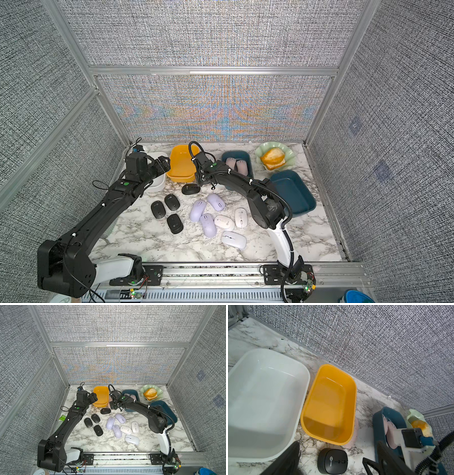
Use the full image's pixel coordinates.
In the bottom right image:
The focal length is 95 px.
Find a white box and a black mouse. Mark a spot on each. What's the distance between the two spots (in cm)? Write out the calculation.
White box: pixel (256, 401), depth ≈ 25.3 cm
Black mouse: pixel (331, 461), depth ≈ 25.5 cm
Difference across the image ≈ 25.2 cm
Depth difference = 25.5 − 25.3 = 0.2 cm
Distance = √(difference across the image² + depth difference²) = √(25.2² + 0.2²) = 25.2 cm
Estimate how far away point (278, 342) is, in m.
0.363
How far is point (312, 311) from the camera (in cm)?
34.7
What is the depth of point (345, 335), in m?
0.395
